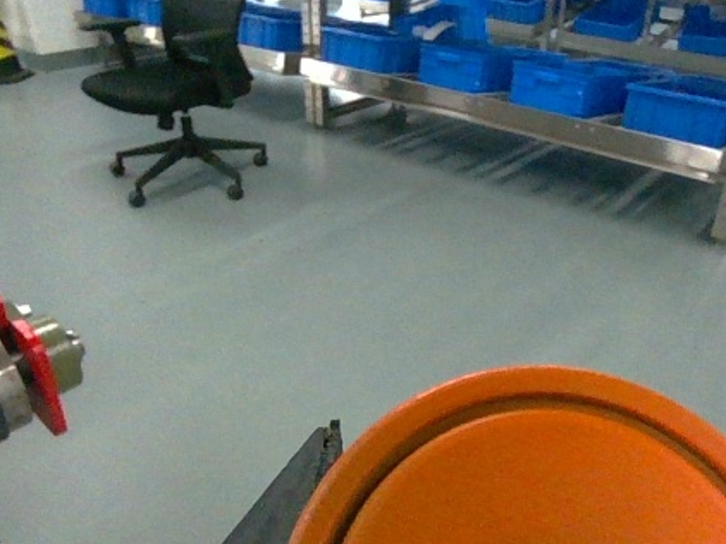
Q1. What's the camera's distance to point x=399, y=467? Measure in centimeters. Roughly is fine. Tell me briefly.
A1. The estimated depth of point x=399, y=467 from the camera is 7 cm.

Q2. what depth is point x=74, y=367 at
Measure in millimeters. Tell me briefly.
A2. Relative to the camera, point x=74, y=367 sits at a depth of 575 mm.

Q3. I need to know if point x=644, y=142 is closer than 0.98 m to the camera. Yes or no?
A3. No.

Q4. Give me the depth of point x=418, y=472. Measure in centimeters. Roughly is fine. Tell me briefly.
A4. The camera sees point x=418, y=472 at a depth of 7 cm.

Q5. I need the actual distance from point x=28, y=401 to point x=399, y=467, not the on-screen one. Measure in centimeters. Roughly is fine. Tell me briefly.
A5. In the real scene, point x=28, y=401 and point x=399, y=467 are separated by 55 cm, point to point.

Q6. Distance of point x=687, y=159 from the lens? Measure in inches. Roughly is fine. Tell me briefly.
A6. From where the picture was taken, point x=687, y=159 is about 88 in away.

